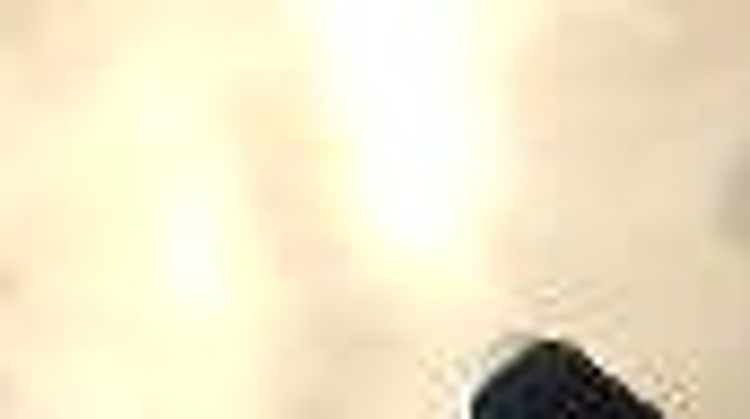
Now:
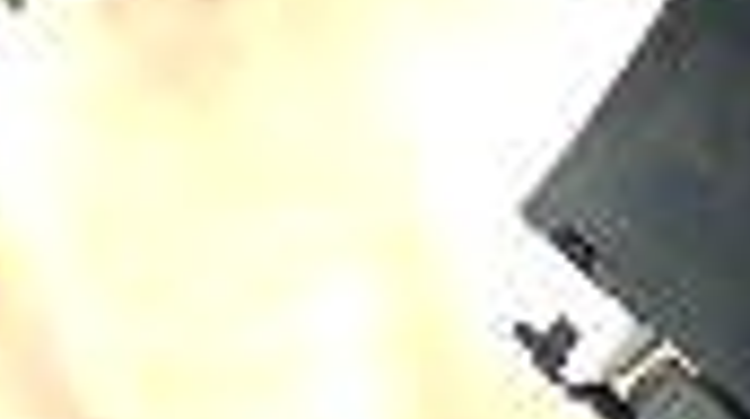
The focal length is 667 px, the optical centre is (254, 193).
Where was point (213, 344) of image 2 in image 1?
[57, 224]
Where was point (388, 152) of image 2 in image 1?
out of view
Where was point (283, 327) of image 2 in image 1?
[121, 184]
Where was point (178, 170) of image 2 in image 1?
out of view
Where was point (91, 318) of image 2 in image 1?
out of view
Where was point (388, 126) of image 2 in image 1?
out of view
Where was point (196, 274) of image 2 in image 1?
[25, 143]
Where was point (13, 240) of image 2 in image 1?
out of view
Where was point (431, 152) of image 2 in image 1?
out of view
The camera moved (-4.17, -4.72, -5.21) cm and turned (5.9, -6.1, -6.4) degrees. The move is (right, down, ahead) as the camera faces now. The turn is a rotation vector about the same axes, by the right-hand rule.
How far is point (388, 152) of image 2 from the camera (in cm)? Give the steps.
Same point in image 1: out of view, so can't triangulate
Estimated depth ≈ 26.6 cm
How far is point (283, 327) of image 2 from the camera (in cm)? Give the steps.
Same point in image 1: (121, 184)
Lens distortion: small
Without the rotation = (121, 184) rotated by (-5.9, 6.1, 6.4) degrees = (191, 242)
Disparity in x = 191 - 283 = -92 px
Pixels from centre = 191 - 254 = -63 px
Depth = (focal length × move right - pixels from centre × move ahead) / disparity = (667 × (-4.17) - (-63) × (-5.21)) / (-92) = (-2781.39 - 328.23) / (-92) = -3109.62 / (-92) = 33.8 cm
